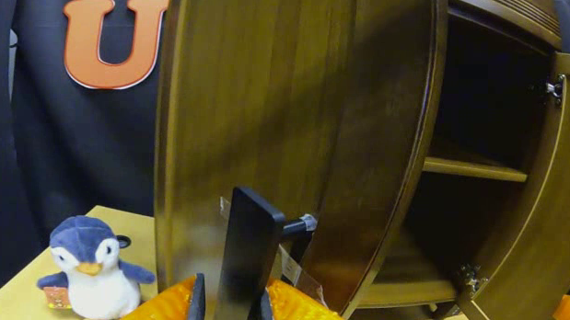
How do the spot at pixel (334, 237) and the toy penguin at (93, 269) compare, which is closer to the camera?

The spot at pixel (334, 237)

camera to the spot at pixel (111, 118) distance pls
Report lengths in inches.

Roughly 26.3in

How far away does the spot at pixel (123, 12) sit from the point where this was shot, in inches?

Roughly 22.9in

